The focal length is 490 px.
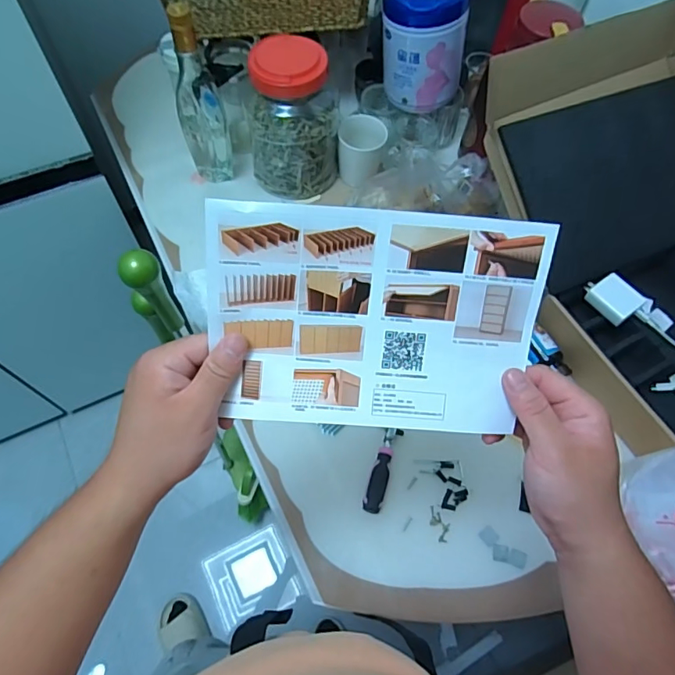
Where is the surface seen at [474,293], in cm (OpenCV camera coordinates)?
(8.7, -2.8, 31.0)

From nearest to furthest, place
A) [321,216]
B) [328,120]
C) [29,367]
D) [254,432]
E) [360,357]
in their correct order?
1. [321,216]
2. [360,357]
3. [254,432]
4. [328,120]
5. [29,367]

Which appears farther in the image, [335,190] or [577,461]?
[335,190]

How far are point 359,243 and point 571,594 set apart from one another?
10.40 inches

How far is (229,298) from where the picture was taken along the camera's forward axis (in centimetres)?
30.1

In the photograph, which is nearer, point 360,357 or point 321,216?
point 321,216

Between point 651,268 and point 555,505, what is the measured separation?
66.4 centimetres

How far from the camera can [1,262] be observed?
3.316 ft

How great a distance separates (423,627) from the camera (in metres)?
1.18

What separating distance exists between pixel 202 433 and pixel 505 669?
120.4 centimetres

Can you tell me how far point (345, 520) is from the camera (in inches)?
24.90

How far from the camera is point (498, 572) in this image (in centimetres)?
61.1

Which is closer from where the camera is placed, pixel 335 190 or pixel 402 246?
pixel 402 246

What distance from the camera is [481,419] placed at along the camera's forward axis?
13.05 inches

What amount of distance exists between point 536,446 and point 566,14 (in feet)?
2.28

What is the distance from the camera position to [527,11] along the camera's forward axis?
0.71m

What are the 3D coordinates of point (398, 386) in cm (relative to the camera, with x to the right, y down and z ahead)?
(4.0, 3.3, 32.6)

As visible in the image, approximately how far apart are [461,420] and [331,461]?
366mm

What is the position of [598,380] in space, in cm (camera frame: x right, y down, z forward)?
(35.9, 5.9, 67.5)

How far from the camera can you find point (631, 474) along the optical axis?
601 millimetres

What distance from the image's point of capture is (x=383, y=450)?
0.66 metres

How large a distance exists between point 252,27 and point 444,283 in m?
0.68

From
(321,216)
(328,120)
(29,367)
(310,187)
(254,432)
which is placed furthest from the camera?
(29,367)
